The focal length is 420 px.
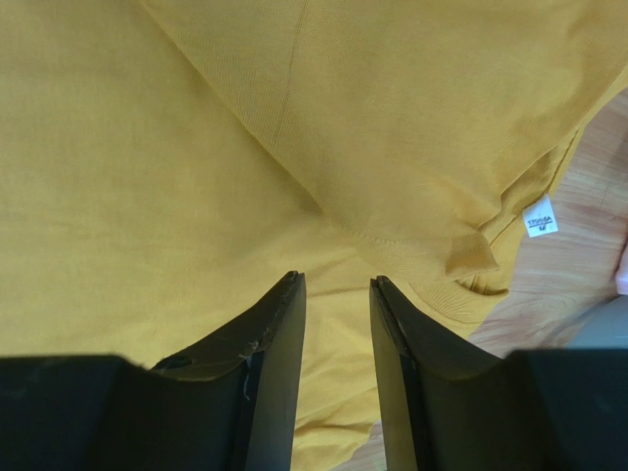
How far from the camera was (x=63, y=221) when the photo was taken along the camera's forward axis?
0.137m

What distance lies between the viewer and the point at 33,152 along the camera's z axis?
0.402 ft

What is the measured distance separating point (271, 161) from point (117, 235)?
0.190 feet

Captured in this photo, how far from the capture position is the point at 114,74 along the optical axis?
0.392ft

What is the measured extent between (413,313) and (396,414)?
1.24 inches

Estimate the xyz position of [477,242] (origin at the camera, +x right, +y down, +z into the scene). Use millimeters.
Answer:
(81, 3, 204)

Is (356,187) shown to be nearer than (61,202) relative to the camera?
No

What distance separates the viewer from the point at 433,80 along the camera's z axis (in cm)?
15.3

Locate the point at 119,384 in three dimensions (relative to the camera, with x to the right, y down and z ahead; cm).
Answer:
(-1.6, 1.2, 3.4)

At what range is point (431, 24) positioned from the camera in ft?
0.467

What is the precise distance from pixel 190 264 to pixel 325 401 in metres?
0.137

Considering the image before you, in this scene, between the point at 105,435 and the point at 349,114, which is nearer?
the point at 105,435

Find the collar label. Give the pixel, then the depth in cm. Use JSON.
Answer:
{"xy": [540, 218], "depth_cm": 20.2}

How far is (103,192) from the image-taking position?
0.136 m

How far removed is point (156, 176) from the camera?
0.140m

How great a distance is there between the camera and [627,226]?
0.286 metres

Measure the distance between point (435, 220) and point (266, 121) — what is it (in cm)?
9.3

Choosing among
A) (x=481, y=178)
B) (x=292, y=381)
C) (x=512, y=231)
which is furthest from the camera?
(x=512, y=231)
